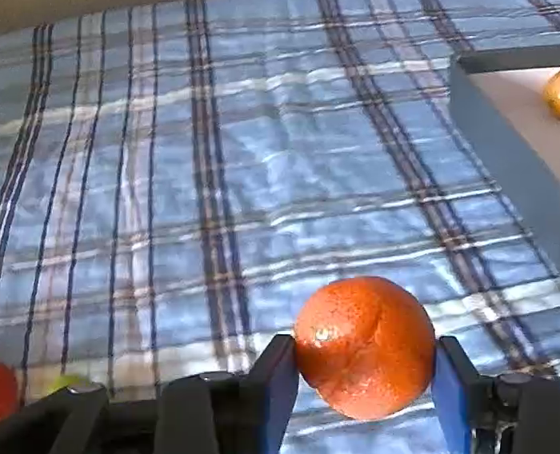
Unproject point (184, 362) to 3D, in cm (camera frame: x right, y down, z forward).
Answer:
(-3.9, 5.3, 23.3)

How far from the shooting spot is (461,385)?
0.106 m

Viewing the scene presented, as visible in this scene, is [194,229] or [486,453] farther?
[194,229]

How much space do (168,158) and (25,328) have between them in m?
0.131

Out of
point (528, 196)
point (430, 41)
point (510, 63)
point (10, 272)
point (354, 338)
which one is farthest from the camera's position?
point (430, 41)

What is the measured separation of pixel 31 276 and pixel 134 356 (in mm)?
82

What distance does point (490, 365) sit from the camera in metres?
0.210

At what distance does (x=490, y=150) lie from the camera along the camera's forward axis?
0.934ft

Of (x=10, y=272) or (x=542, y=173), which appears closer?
(x=542, y=173)

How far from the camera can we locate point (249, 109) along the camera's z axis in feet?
1.220

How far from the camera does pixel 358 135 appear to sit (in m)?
0.338

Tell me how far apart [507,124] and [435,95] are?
11.5 cm

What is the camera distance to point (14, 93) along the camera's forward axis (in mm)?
416

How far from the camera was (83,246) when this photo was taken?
292mm

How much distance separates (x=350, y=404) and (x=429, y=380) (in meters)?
0.020

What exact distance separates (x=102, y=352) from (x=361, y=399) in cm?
14.1

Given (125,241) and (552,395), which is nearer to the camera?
(552,395)

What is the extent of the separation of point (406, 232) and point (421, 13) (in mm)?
255

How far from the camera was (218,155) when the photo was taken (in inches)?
13.23

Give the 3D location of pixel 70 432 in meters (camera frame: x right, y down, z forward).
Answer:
(-0.033, 0.031, 0.085)

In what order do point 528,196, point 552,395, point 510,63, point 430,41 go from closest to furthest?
point 552,395 < point 528,196 < point 510,63 < point 430,41

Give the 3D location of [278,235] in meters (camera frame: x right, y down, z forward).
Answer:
(-0.001, 0.004, 0.281)

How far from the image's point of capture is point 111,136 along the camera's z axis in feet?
1.206
